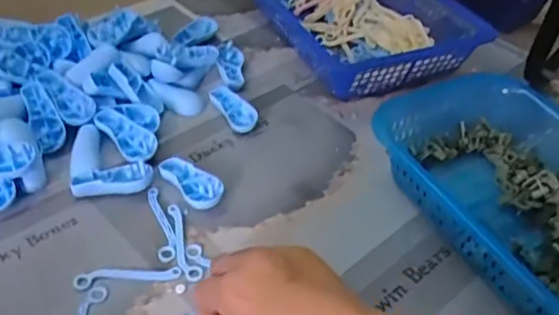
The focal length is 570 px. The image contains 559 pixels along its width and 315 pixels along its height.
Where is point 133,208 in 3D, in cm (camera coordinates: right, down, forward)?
(-12.6, 4.3, 49.2)

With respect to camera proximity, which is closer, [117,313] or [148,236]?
[117,313]

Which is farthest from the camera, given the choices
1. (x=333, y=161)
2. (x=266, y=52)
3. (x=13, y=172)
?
(x=266, y=52)

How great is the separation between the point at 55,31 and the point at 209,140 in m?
0.202

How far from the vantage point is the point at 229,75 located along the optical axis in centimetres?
63.2

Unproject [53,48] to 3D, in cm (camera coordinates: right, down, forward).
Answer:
(-23.4, -11.2, 59.2)

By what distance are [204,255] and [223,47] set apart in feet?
0.932

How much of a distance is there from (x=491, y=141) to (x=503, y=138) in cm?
1.1

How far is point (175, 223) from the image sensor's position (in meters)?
0.478

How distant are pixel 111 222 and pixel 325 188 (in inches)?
7.49

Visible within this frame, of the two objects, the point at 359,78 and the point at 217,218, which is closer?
the point at 217,218

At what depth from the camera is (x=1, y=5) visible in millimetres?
774

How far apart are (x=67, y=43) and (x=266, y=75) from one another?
215 millimetres

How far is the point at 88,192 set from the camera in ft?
1.602

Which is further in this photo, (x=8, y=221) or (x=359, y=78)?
(x=359, y=78)

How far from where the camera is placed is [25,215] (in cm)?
48.1

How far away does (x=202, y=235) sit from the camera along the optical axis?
0.474 meters

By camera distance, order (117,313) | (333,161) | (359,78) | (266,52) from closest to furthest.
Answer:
(117,313)
(333,161)
(359,78)
(266,52)

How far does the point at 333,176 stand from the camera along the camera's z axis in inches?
21.11

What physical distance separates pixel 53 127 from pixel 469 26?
1.510 ft

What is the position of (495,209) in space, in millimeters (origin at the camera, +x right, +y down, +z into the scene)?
(189, 45, 500)

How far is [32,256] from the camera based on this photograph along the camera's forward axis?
449 millimetres

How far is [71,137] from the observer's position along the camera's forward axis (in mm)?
535
